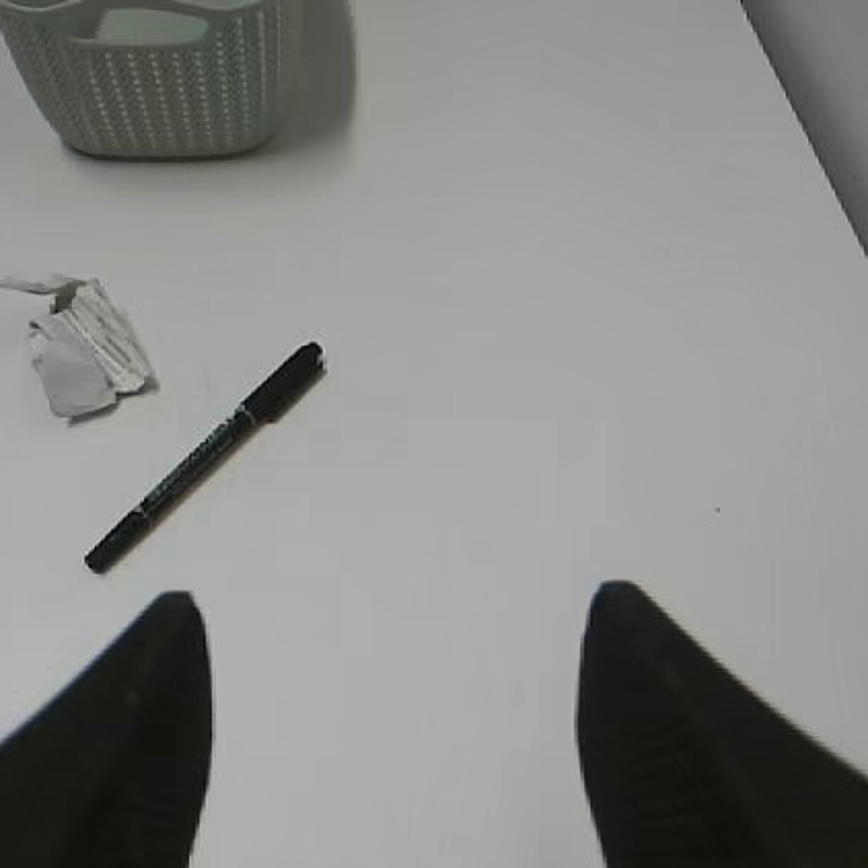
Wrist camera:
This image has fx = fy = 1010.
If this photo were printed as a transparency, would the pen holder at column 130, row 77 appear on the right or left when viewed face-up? left
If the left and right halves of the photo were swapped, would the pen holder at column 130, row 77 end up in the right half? yes
